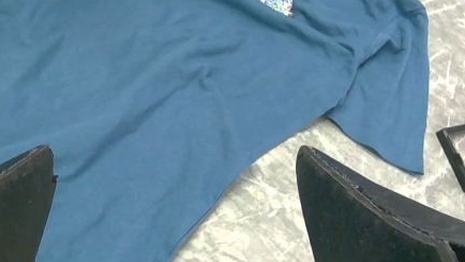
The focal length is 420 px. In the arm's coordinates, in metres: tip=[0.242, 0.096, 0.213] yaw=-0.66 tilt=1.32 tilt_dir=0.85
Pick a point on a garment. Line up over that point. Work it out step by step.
Garment: pixel (25, 9)
Where the gripper would land: (123, 235)
Error right in the image ≈ -0.105 m
Error up in the image ≈ 0.198 m
Image right, in the arm's axes = (cos(yaw), sin(yaw)) = (cos(-0.66), sin(-0.66)) = (0.790, -0.613)
Image up, in the arm's axes = (-sin(yaw), cos(yaw)) = (0.613, 0.790)
Move = error right × image right + error up × image up = -0.105 × (0.790, -0.613) + 0.198 × (0.613, 0.790) = (0.038, 0.221) m
Goal = tip + move = (0.242, 0.096) + (0.038, 0.221) = (0.280, 0.317) m
Distance to move = √(0.038² + 0.221²) = 0.224 m
Lined up before the move (within 0.02 m)? 0.224 ≥ 0.02, so no
